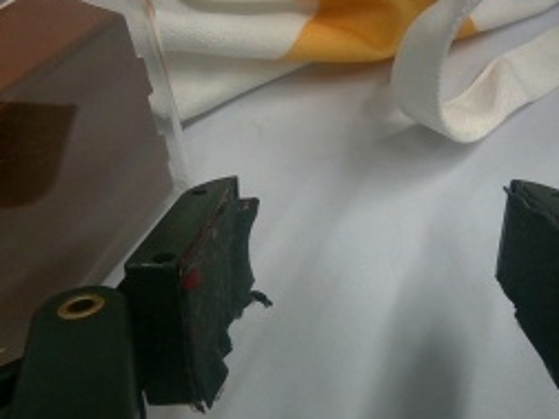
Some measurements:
Is it the case that the strap seen at <517, 78> lies farther from the camera than the point at <185, 282>?

Yes.

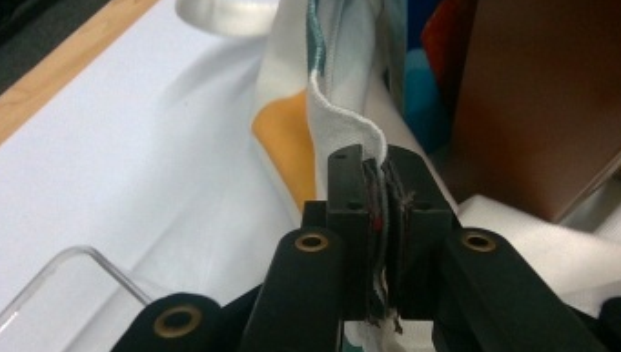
Is it the case that the point at <403, 90> lies farther from the camera than the point at <277, 217>?

No.

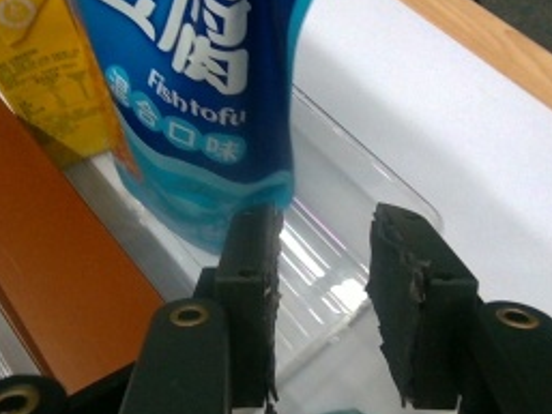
Is it the case that the yellow carton seen at <28, 52> lies farther from the camera than the blue fish tofu pouch seen at <200, 84>?

Yes.

